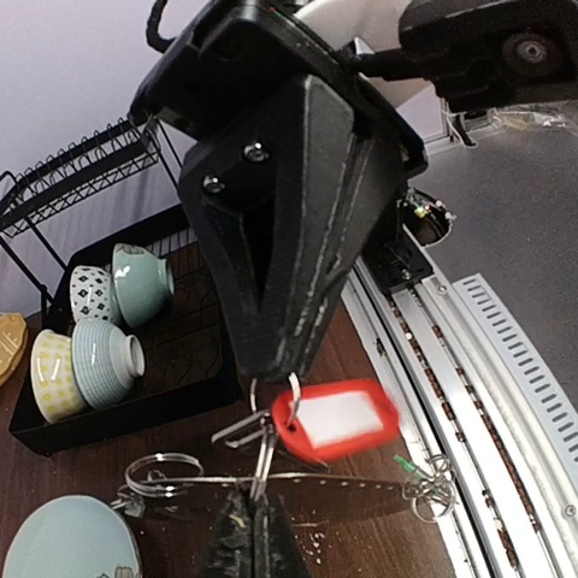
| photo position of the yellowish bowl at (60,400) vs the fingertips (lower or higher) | higher |
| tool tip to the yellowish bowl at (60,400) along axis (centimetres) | 26 |
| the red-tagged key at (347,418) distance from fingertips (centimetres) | 3 |
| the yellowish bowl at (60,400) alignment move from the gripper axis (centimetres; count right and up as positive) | -22, -19 |
